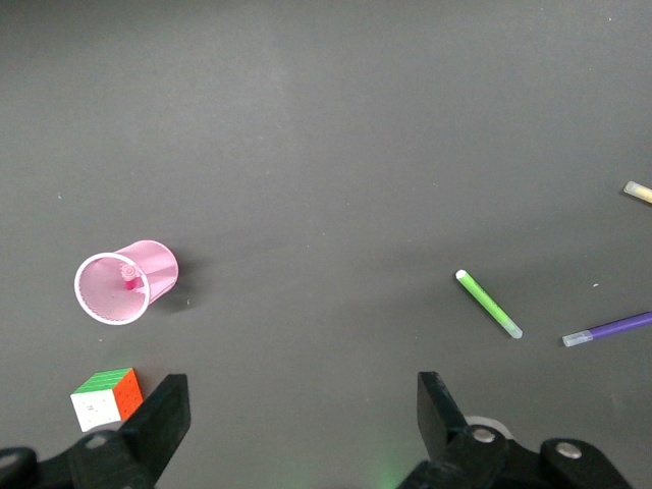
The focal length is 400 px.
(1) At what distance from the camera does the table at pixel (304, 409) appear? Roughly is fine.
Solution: Around 60 cm
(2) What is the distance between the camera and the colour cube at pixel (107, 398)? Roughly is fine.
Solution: Around 54 cm
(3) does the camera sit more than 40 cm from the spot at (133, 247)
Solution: Yes
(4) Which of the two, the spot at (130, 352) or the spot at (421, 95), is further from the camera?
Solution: The spot at (130, 352)
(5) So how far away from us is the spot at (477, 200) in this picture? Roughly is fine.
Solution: Around 53 cm
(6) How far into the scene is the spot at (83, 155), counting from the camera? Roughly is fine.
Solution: Around 52 cm
